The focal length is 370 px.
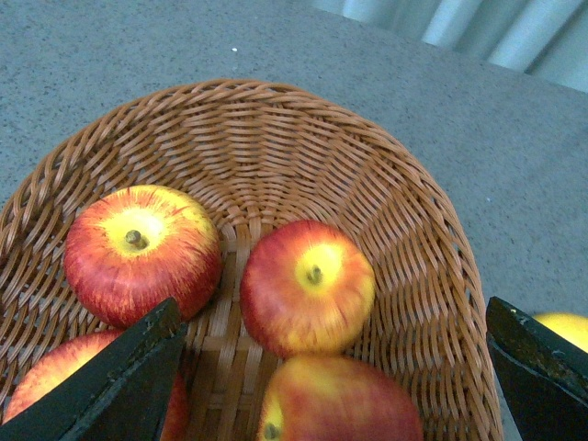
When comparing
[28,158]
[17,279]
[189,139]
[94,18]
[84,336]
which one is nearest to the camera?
[84,336]

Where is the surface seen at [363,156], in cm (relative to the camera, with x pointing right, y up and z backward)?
(4.6, 4.6, -24.2)

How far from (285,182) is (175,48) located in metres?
0.183

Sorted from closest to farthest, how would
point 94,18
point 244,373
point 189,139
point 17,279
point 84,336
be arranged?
point 84,336 → point 17,279 → point 244,373 → point 189,139 → point 94,18

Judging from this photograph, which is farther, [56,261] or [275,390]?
[56,261]

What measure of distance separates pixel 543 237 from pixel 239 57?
315 millimetres

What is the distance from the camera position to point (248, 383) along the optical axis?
8.10 inches

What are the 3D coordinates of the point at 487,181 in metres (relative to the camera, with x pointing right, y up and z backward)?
(0.173, 0.040, -0.326)

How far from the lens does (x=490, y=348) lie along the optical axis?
0.094 metres

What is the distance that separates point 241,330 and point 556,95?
1.452 feet

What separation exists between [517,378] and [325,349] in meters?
0.096

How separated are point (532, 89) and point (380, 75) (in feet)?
0.617

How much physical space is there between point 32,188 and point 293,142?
0.154 m

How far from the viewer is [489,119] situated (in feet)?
1.217

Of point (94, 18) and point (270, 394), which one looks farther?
point (94, 18)

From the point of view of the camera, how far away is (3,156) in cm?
25.8

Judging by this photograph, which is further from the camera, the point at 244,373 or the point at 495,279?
the point at 495,279

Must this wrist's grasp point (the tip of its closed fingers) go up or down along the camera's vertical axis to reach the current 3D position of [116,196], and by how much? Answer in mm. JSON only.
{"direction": "up", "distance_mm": 36}

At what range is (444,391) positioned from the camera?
18.0 cm

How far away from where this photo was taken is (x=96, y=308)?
0.160 meters

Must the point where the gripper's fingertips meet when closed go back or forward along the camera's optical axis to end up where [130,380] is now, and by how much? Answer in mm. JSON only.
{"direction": "back", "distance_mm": 29}

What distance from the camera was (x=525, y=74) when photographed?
42.7cm

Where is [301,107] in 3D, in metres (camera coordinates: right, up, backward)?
(0.005, 0.078, -0.240)

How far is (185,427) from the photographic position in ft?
0.608

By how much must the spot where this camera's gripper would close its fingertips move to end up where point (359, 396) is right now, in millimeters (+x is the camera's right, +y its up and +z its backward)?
(16, -42, -34)

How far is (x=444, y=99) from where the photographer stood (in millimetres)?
373

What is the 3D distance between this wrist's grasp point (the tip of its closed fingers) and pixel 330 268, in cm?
7.5
